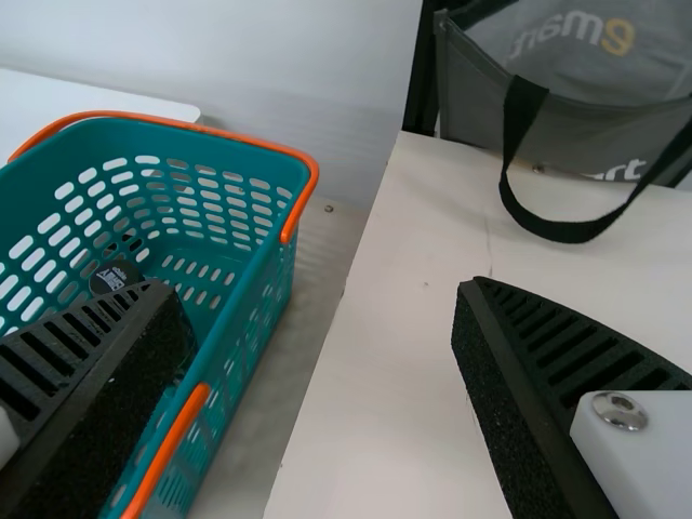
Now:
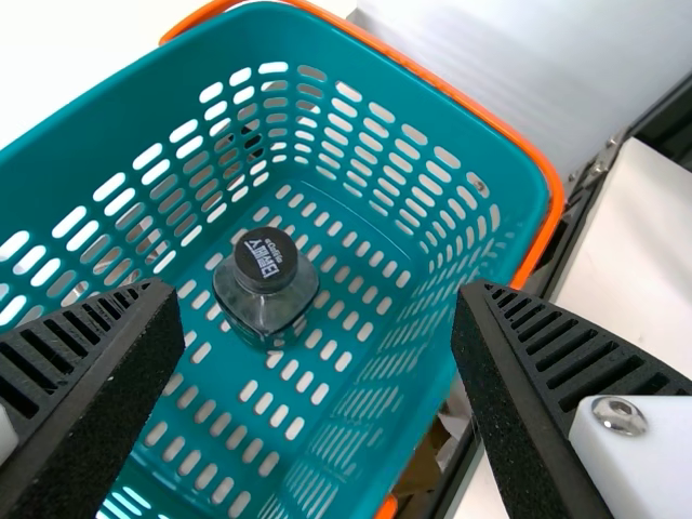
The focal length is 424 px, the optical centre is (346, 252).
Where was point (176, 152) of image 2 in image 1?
[48, 241]
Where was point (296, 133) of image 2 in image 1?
[158, 210]
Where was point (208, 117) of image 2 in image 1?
[68, 210]
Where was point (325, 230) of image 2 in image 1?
[208, 278]
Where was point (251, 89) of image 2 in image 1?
[102, 183]
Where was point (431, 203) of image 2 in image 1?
[270, 224]
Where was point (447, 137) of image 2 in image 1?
[252, 169]
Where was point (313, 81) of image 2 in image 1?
[150, 165]
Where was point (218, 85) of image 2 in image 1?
[69, 184]
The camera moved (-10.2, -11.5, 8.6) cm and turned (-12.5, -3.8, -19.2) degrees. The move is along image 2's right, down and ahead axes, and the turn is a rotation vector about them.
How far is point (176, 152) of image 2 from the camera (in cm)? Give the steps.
Same point in image 1: (48, 241)
Lens distortion: small
Without the rotation = (48, 241) rotated by (12.5, 3.8, 19.2) degrees = (109, 55)
Shift in y = 55 - 152 = -97 px
Pixels from centre = 55 - 252 = -197 px
Depth = (focal length * move down - pixels from centre * move ahead) / shift = (424 * (-11.5) - (-197) * 8.6) / (-97) = (-4876 - (-1694.2)) / (-97) = -3181.8 / (-97) = 32.8 cm
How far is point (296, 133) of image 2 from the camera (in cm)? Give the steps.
Same point in image 1: (158, 210)
Lens distortion: small
Without the rotation = (158, 210) rotated by (12.5, 3.8, 19.2) degrees = (220, 59)
Shift in x = 220 - 296 = -76 px
Pixels from centre = 220 - 346 = -126 px
Depth = (focal length * move right - pixels from centre * move ahead) / shift = (424 * (-10.2) - (-126) * 8.6) / (-76) = (-4324.8 - (-1083.6)) / (-76) = -3241.2 / (-76) = 42.6 cm
